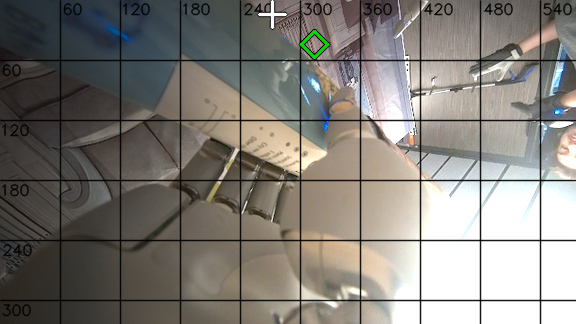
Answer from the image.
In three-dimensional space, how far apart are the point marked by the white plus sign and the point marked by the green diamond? 178 mm.
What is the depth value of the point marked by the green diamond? 752 mm.
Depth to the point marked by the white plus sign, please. 673 mm.
